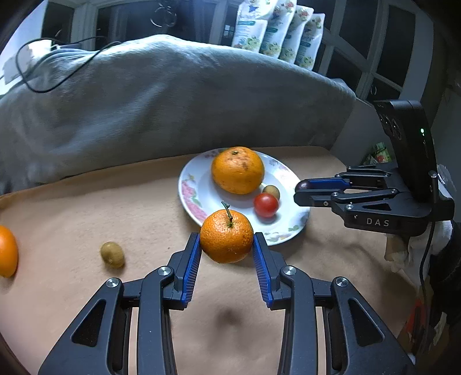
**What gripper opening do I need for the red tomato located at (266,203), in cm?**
3.2

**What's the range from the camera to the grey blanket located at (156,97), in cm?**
18.3

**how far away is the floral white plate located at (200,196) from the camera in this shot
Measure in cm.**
22.7

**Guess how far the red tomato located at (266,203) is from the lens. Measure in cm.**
21.7

